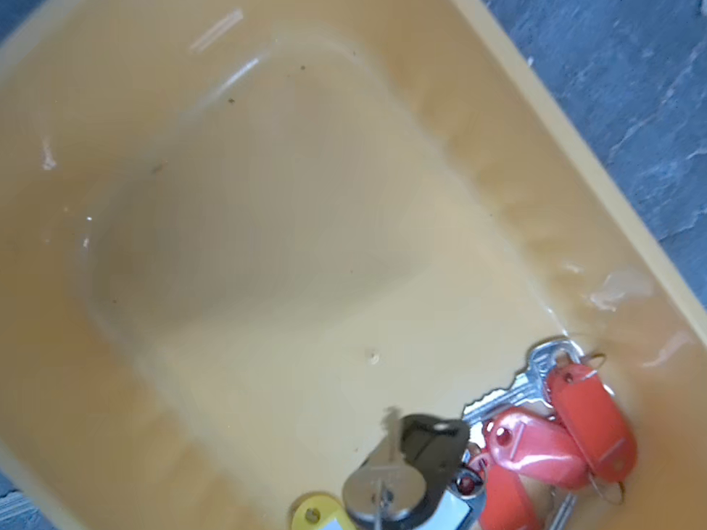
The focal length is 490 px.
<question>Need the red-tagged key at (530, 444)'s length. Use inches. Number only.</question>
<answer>1.8</answer>
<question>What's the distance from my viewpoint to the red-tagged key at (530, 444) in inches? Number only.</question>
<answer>7.6</answer>
